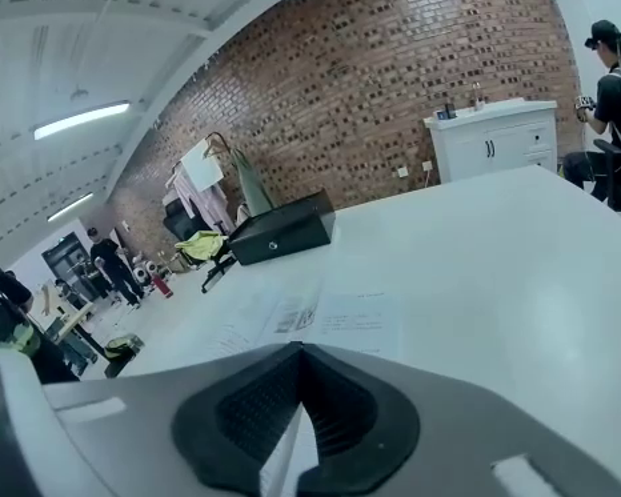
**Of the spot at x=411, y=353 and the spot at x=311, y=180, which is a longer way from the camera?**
the spot at x=311, y=180

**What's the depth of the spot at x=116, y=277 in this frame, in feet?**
8.1 ft

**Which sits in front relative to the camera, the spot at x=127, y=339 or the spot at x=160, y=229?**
the spot at x=127, y=339

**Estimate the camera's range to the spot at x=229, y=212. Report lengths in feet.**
9.0 ft

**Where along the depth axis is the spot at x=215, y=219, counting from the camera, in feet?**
7.8 ft

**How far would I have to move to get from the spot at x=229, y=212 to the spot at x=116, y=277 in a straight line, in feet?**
7.4 ft

